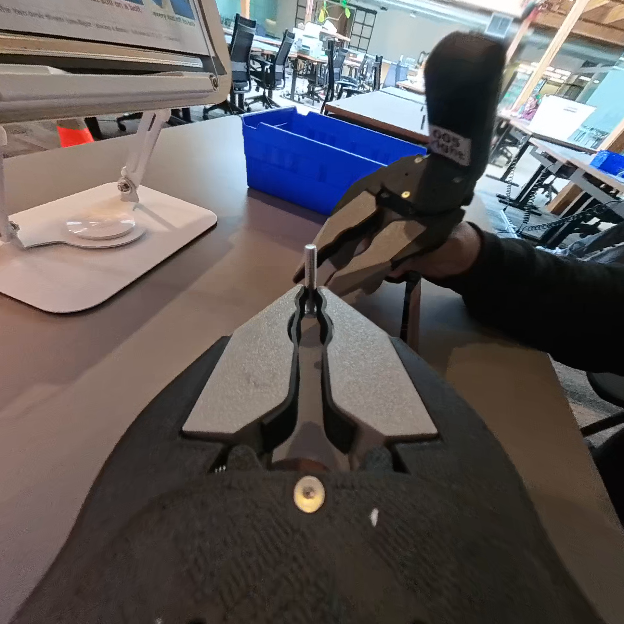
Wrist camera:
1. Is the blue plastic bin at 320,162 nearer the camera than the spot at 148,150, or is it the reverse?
The spot at 148,150.
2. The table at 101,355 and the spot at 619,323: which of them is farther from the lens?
The spot at 619,323.
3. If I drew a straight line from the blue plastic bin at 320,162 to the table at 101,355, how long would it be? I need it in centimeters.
35.9cm.
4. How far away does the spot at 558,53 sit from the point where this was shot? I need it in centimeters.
496.2cm.
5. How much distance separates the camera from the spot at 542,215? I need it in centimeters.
328.9cm.
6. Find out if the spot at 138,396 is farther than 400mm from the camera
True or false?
False.
